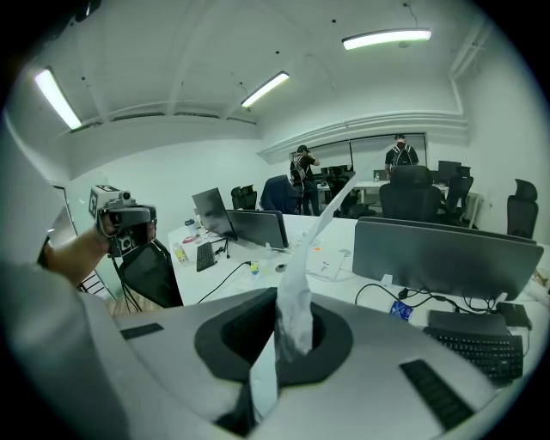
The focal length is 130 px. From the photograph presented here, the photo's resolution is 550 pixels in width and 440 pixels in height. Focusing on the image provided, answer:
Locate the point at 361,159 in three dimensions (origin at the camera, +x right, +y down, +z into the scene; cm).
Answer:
(208.2, -155.4, 275.9)

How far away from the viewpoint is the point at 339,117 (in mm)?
2305

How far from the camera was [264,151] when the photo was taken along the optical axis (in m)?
3.78

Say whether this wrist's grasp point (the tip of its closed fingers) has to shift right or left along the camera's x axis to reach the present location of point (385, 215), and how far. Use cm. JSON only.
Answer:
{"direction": "right", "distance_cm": 92.5}

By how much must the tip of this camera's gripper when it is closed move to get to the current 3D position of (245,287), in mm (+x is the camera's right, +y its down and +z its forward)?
(-142, 249, 441)

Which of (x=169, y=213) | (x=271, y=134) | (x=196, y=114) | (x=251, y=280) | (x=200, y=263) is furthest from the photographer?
(x=271, y=134)

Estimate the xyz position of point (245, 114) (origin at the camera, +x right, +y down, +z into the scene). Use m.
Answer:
(-1.071, -3.489, 3.492)

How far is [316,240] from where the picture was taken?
2.637ft

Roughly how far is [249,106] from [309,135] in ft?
5.43

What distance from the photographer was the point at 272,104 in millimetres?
3055

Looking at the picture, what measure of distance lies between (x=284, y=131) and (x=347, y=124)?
178.9cm

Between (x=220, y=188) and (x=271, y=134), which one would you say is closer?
(x=220, y=188)

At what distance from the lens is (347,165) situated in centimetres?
298.2

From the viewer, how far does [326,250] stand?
2.255 feet

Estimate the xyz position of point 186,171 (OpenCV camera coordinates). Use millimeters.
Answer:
(-2065, -1133, 2494)

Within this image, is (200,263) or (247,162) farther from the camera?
(247,162)

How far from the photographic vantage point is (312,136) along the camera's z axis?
282.1 centimetres

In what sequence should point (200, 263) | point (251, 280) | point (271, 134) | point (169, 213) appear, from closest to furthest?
point (251, 280) → point (200, 263) → point (169, 213) → point (271, 134)

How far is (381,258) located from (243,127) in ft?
15.18

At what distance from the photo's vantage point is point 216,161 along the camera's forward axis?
298.2 cm

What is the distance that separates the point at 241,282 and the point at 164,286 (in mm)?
617

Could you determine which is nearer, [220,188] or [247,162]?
[220,188]

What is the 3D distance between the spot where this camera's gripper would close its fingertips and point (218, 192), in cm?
74.0

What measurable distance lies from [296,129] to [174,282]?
393.3 cm

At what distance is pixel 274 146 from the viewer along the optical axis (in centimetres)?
343.7

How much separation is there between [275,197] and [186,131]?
3006mm

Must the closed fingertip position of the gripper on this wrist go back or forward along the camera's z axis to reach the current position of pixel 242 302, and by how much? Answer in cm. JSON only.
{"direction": "back", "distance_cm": 3.0}
